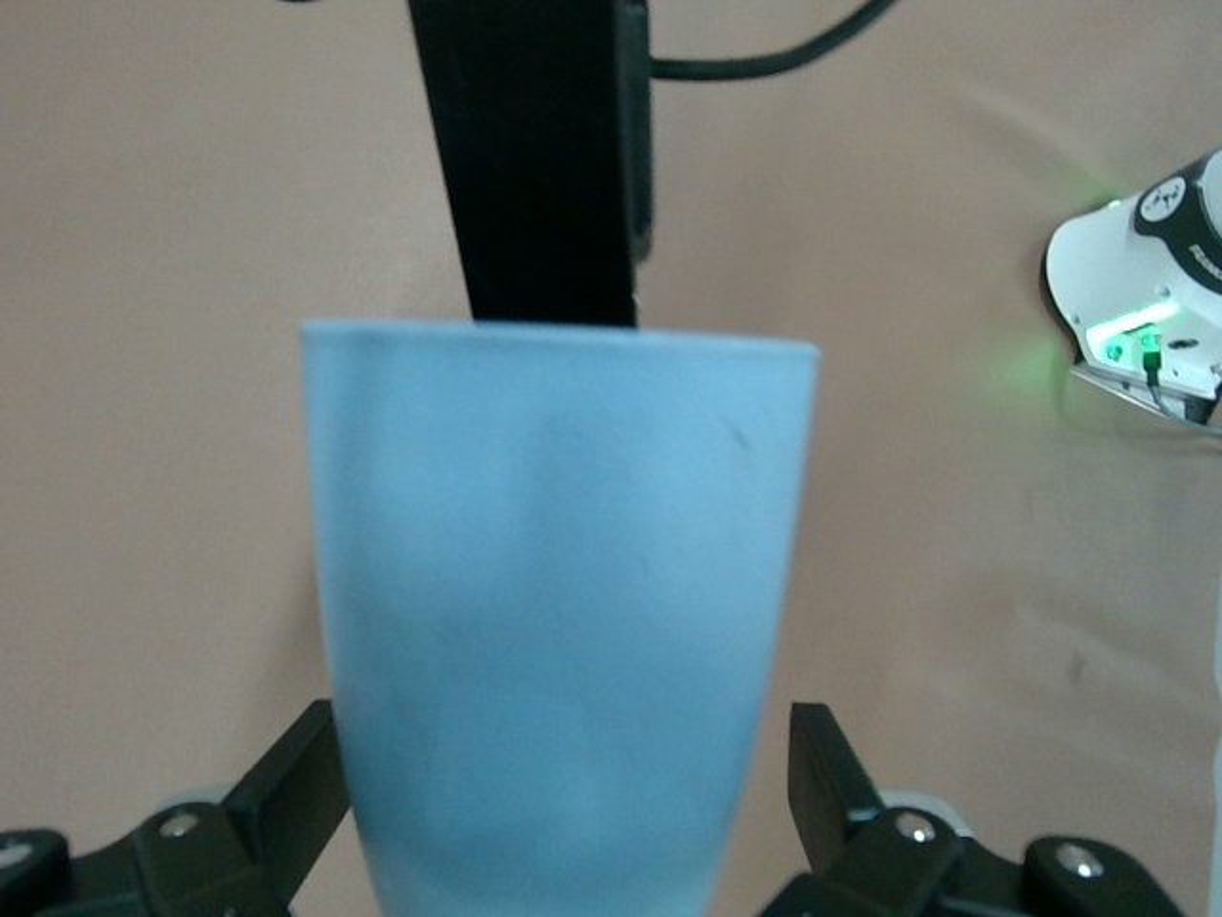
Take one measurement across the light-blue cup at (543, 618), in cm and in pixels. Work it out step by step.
Real size ≈ 7.7 cm
Edges: (323, 618), (778, 618)
Size in the image = 778 - 323 = 455 px
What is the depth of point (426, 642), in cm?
11.5
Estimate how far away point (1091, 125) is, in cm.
77.8
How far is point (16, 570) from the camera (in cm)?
44.4
